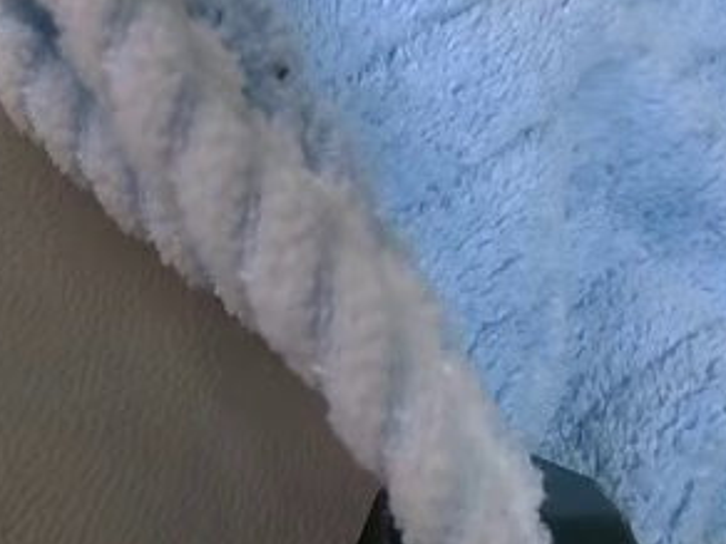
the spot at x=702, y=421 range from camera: 0.10 m
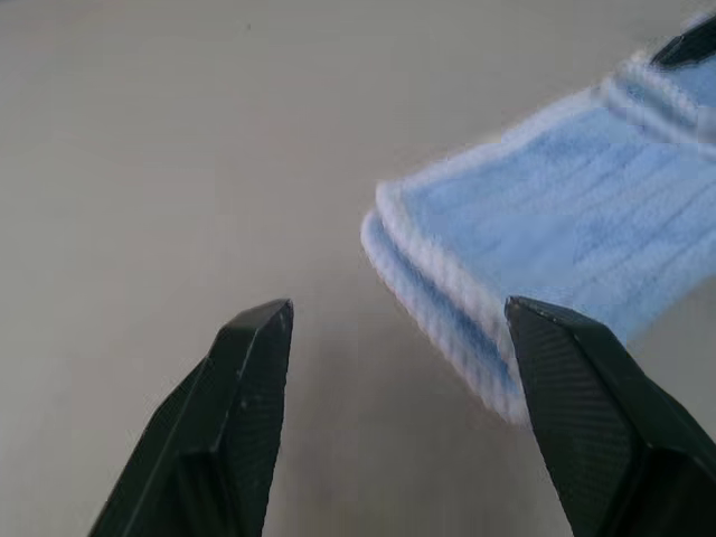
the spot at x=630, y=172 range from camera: 0.18 m
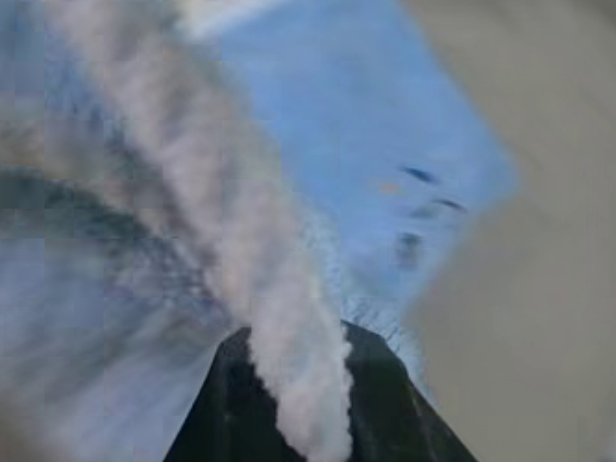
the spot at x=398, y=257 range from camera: 0.27 m
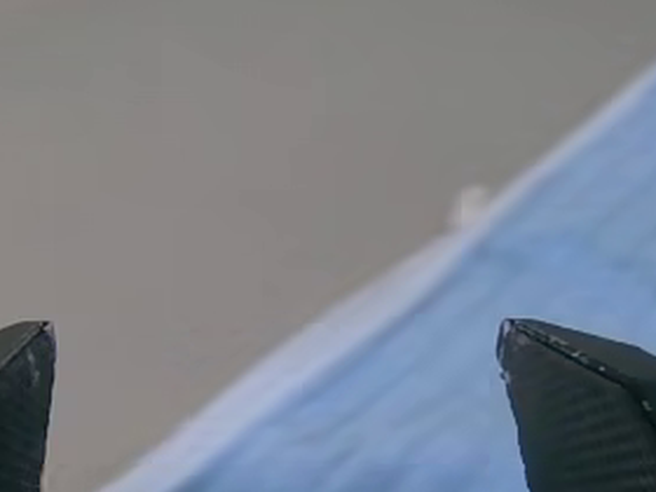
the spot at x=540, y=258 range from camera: 0.28 m
